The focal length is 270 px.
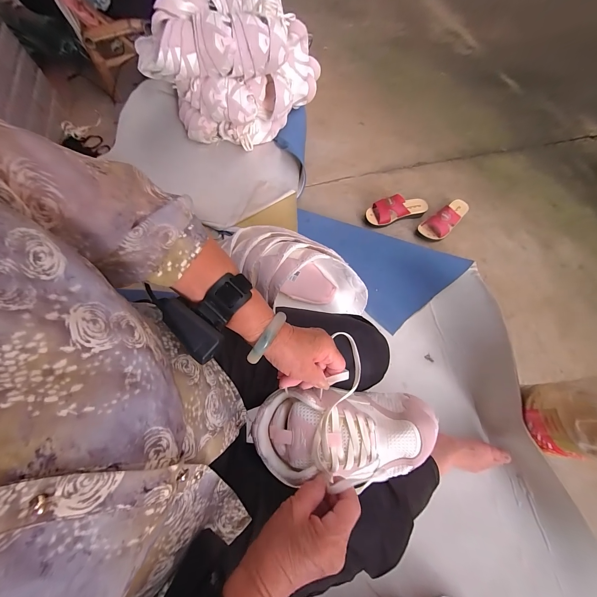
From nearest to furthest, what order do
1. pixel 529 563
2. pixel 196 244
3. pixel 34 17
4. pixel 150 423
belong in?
1. pixel 150 423
2. pixel 196 244
3. pixel 529 563
4. pixel 34 17

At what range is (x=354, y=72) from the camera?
1.304 m

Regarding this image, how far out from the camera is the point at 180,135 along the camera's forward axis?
1.100 metres

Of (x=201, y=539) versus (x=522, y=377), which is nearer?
(x=201, y=539)

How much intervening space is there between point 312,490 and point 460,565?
59.2 cm

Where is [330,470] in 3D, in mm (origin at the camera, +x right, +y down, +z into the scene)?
(37, 198, 308)

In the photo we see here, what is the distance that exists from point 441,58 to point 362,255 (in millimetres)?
1381

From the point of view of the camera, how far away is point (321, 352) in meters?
0.296

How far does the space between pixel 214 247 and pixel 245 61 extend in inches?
34.08

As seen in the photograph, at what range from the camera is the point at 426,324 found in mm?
800

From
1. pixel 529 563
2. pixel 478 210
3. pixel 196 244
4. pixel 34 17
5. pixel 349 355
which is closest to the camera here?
pixel 196 244

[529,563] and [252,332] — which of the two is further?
[529,563]

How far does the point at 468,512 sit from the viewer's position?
647 mm

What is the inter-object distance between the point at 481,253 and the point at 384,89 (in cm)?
94.5

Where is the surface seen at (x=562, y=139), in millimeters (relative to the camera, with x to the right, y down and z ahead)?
(1119, -672, 1134)

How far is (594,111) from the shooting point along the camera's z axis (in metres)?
1.255

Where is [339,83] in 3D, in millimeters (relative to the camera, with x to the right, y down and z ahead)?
(193, -1026, 1273)

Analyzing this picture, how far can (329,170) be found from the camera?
1037 mm

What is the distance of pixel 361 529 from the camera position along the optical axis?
32.2 cm

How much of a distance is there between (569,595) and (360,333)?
741mm

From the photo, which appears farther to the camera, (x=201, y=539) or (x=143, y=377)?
(x=201, y=539)

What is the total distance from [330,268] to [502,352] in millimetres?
556

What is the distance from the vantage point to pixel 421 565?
1.926 feet
